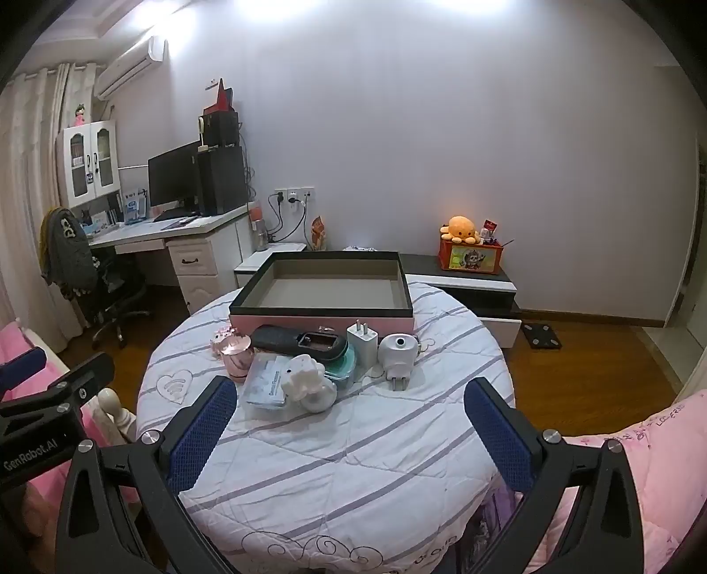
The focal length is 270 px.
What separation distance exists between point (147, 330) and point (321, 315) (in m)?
1.891

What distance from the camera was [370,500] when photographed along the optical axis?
0.199 metres

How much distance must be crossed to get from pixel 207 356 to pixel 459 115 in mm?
1536

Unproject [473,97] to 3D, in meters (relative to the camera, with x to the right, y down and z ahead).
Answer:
(0.673, -1.100, 1.033)

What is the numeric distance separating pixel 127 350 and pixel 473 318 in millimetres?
1999

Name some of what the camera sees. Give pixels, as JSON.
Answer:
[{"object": "empty box", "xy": [322, 305]}]

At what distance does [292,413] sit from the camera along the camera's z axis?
0.293 meters

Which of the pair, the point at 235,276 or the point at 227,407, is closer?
the point at 227,407

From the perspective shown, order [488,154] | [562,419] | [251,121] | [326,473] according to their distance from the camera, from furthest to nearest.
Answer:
[251,121] > [488,154] > [562,419] > [326,473]

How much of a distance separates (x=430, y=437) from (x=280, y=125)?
1617 millimetres

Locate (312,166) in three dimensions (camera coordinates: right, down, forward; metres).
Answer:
(-0.201, -0.769, 1.394)

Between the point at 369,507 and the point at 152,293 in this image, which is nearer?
the point at 369,507

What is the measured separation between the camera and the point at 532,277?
148.1cm

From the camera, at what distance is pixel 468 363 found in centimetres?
34.8

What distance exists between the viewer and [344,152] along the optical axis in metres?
1.331

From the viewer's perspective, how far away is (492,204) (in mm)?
1326

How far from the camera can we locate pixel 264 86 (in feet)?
3.794

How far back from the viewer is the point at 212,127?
107.6 centimetres
